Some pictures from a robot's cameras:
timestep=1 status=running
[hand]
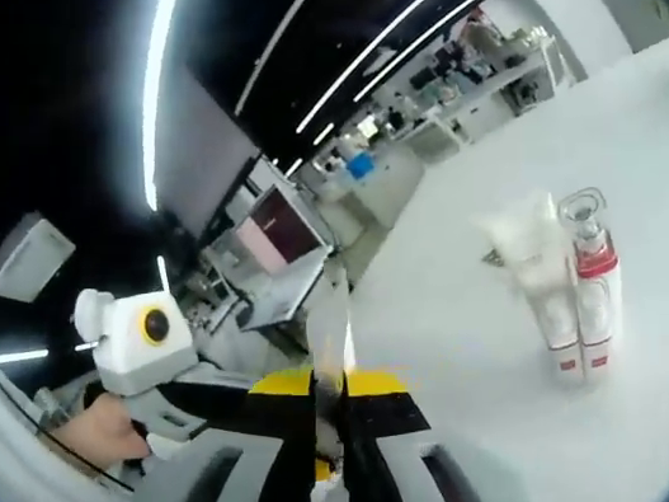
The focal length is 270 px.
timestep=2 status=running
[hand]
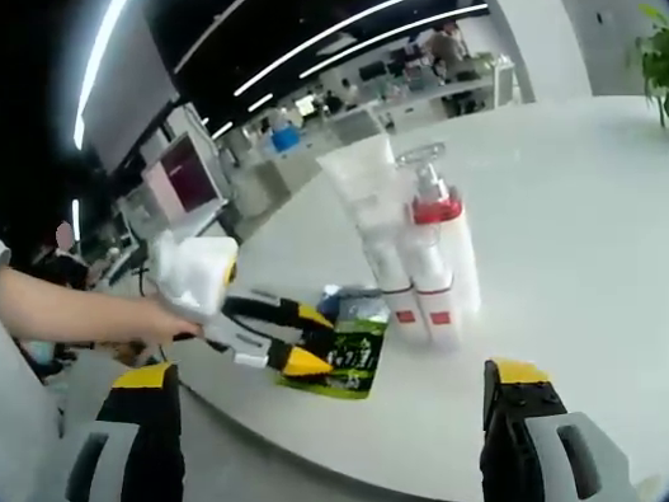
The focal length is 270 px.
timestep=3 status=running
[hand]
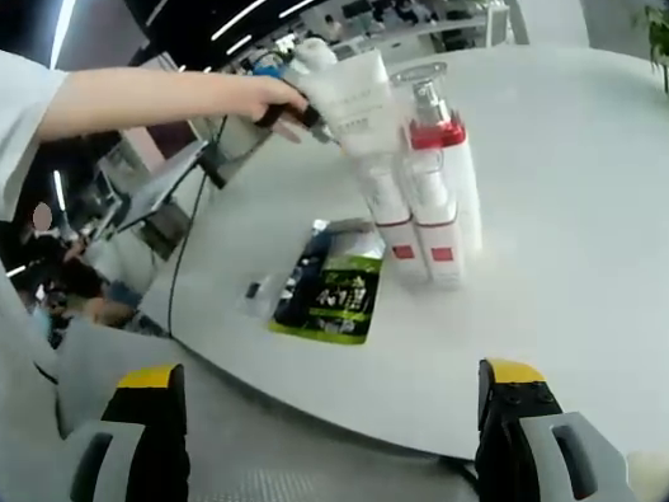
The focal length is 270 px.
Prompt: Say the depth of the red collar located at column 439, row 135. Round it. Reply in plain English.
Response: The camera is separated from the red collar located at column 439, row 135 by 6 inches.

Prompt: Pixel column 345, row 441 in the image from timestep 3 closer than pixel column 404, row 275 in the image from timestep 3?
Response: Yes

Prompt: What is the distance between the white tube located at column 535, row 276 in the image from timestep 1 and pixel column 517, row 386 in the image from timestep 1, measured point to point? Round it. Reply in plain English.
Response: The distance of the white tube located at column 535, row 276 in the image from timestep 1 from pixel column 517, row 386 in the image from timestep 1 is about 6 inches.

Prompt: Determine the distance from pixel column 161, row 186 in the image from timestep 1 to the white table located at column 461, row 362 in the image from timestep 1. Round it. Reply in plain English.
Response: Pixel column 161, row 186 in the image from timestep 1 and the white table located at column 461, row 362 in the image from timestep 1 are 43 inches apart.

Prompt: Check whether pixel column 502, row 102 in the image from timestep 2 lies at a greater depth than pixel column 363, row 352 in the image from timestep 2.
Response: Yes

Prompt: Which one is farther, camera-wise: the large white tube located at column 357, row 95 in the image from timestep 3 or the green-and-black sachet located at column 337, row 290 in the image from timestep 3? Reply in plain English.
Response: Between the large white tube located at column 357, row 95 in the image from timestep 3 and the green-and-black sachet located at column 337, row 290 in the image from timestep 3, the object deeper in the scene is the green-and-black sachet.

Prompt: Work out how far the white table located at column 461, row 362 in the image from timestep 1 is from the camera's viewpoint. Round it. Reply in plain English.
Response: In camera coordinates, the white table located at column 461, row 362 in the image from timestep 1 has a depth of 12 inches.

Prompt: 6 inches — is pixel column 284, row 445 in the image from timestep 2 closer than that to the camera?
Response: No

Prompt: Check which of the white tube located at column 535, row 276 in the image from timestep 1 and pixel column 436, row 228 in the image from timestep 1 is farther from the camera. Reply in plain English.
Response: Of the white tube located at column 535, row 276 in the image from timestep 1 and pixel column 436, row 228 in the image from timestep 1, the camera is farther from pixel column 436, row 228 in the image from timestep 1.

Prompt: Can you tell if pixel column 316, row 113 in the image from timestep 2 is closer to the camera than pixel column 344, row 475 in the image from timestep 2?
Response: No

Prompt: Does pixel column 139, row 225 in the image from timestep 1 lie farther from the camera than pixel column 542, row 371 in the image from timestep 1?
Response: Yes

